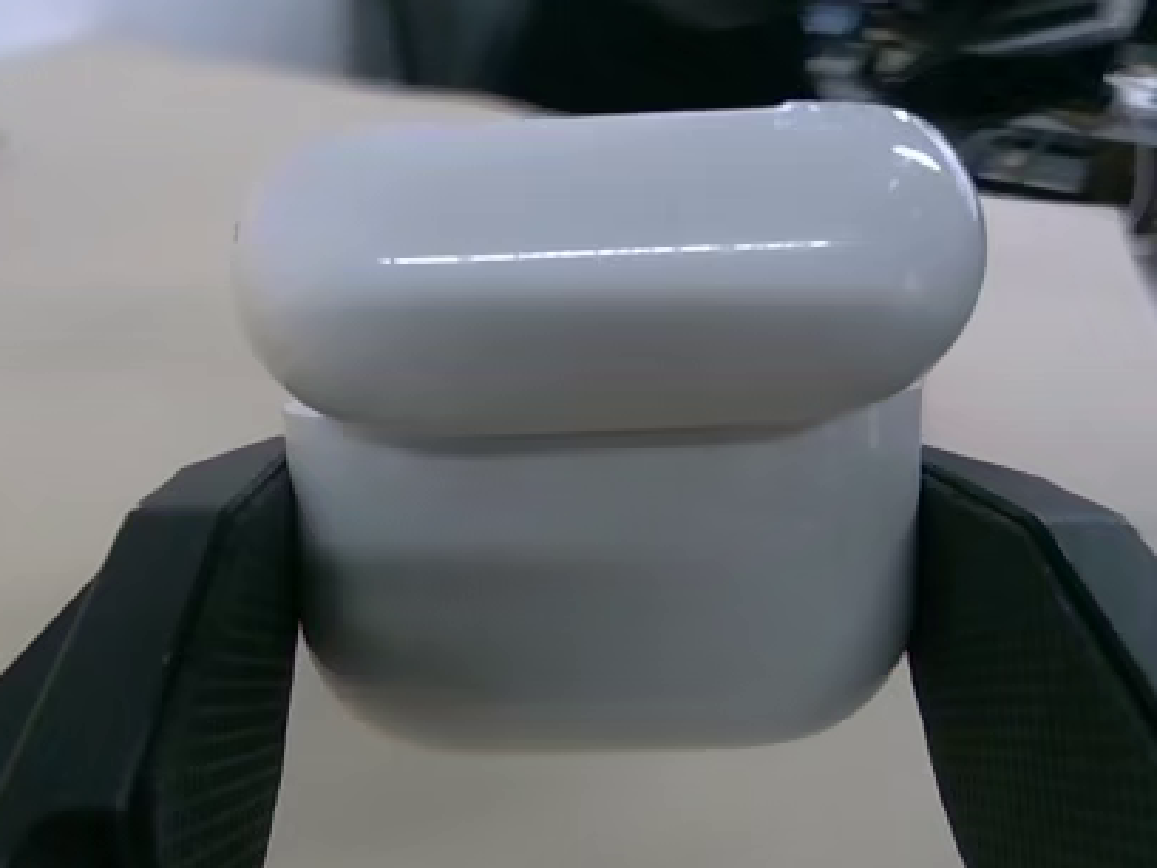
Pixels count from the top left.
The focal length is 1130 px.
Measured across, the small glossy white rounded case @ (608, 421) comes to 1.9 inches.
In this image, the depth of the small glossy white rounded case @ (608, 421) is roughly 3.1 inches.
